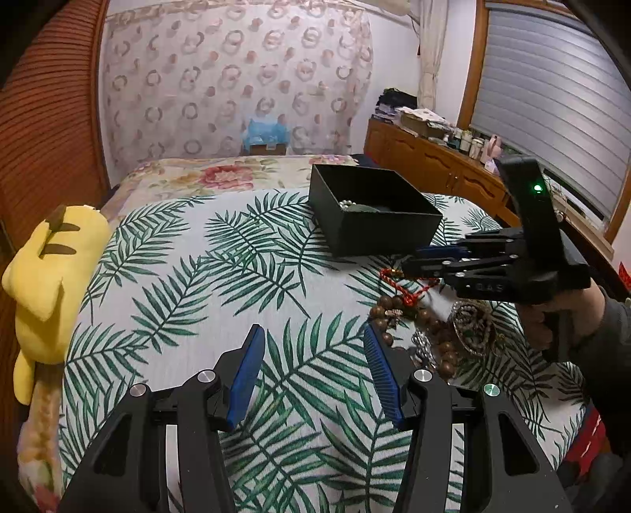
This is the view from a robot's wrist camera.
In this picture, how far from the camera is the surface at (372, 126) (feet)?

7 ft or so.

What distance is the surface at (391, 87) from the camera at (feet)?

Its depth is about 6 ft.

I want to know how far the surface at (296, 64) is from the camera. Give it in feet.

The depth is 5 ft.

hey which is further back, the surface at (330, 285) or the surface at (456, 173)

The surface at (456, 173) is the more distant one.

Now find how far the surface at (456, 173) is from the surface at (391, 87). Give it in feet.

Straight line: 4 ft.

how far past the surface at (201, 330) is the surface at (335, 94), depth-wise
Give it in feet.

Around 5 ft deeper.

How far is the surface at (296, 64) away from the surface at (201, 330) (feet)?

Roughly 7 ft in a straight line.

